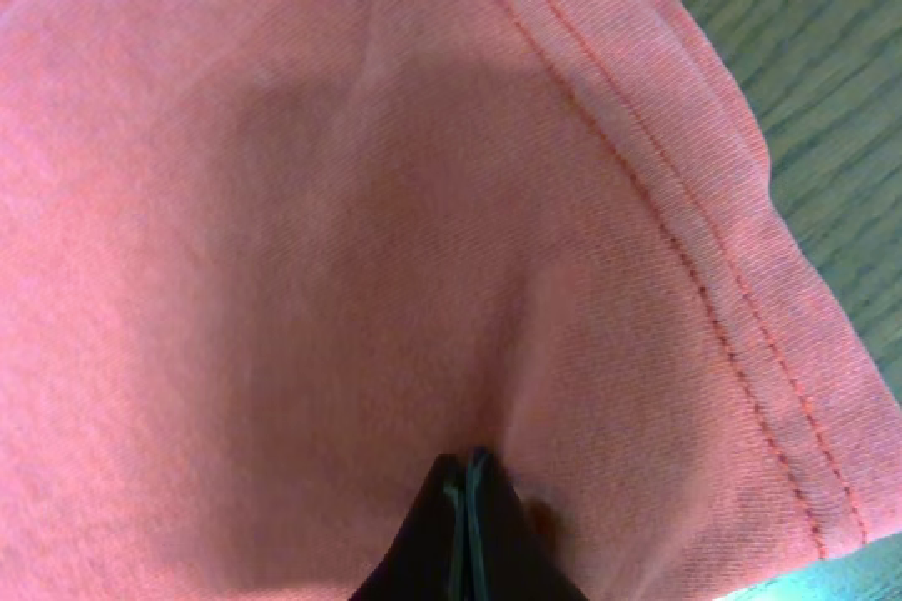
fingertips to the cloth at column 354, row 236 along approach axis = 0.7 in
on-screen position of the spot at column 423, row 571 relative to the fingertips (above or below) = below
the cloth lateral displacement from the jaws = 0.7 in to the left
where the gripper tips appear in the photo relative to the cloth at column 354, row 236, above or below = below
